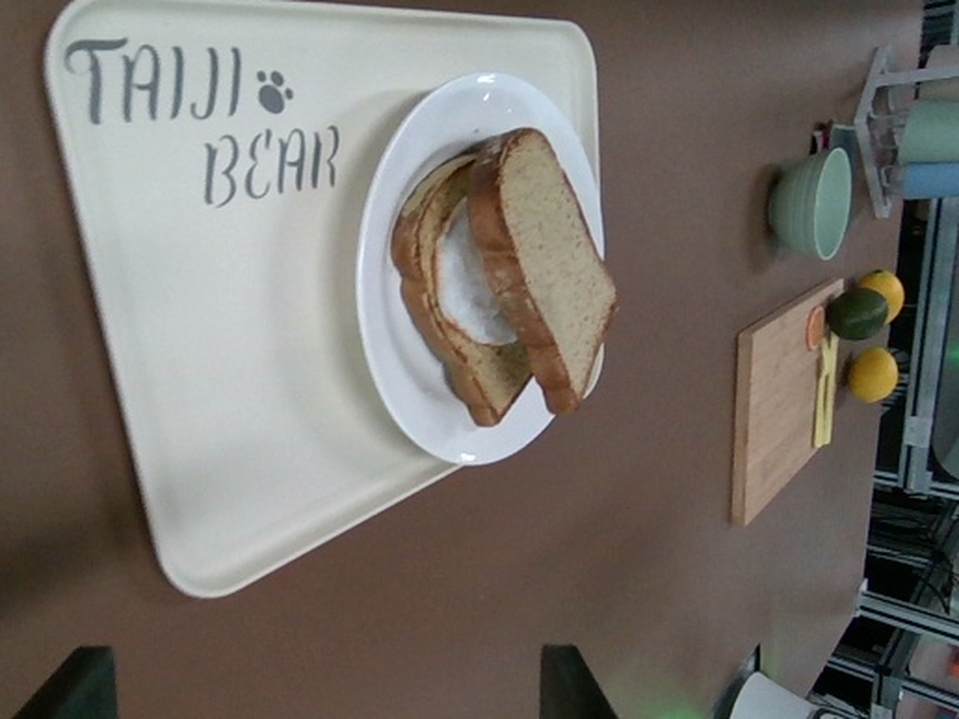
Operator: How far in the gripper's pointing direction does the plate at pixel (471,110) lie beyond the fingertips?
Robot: 274 millimetres
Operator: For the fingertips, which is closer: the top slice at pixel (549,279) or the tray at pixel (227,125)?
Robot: The tray
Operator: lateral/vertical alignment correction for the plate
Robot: Right: 65 millimetres; up: 202 millimetres
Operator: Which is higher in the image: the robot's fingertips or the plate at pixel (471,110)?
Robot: The plate at pixel (471,110)
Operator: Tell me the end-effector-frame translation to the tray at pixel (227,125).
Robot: Left: 59 millimetres; up: 169 millimetres; forward: 183 millimetres
